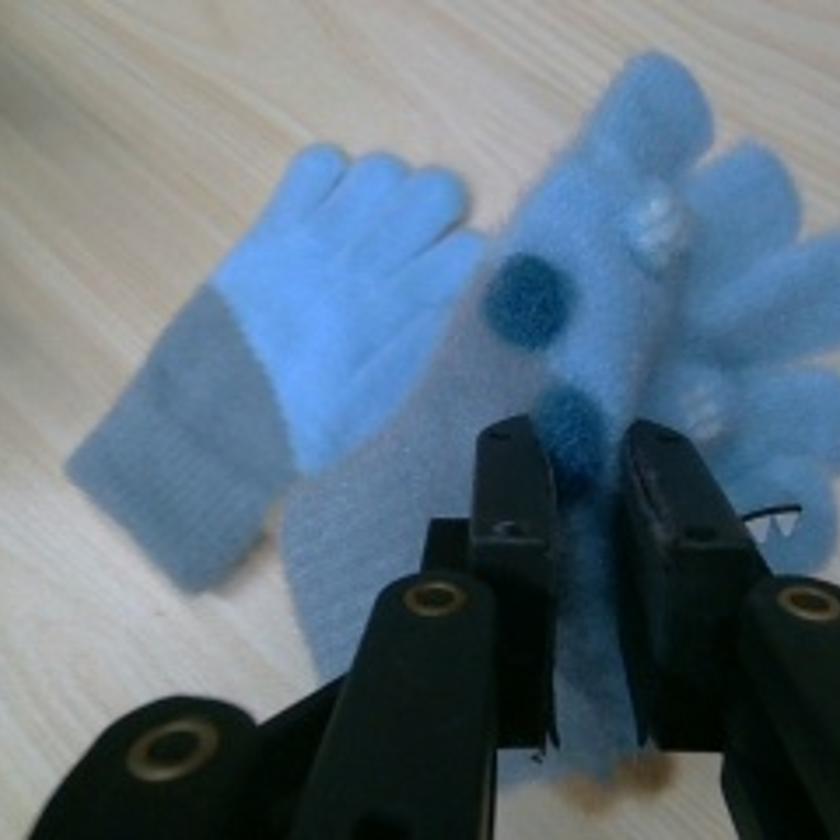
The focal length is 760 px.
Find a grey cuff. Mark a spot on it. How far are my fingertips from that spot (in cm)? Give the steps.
Where the fingertips would meet: at (559, 464), depth ≈ 11.2 cm
Grey cuff: at (183, 463), depth ≈ 20.4 cm
Ahead = object depth - fingertip depth = 20.4 - 11.2 = 9.2 cm
Right of the fingertips ≈ -9.3 cm
Down from the fingertips ≈ 0.5 cm
Distance = √(ahead² + right² + down²) = √(9.2² + (-9.3)² + 0.5²) = 13.1 cm
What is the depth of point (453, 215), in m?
0.225
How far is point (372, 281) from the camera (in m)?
0.219
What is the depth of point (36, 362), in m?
0.232
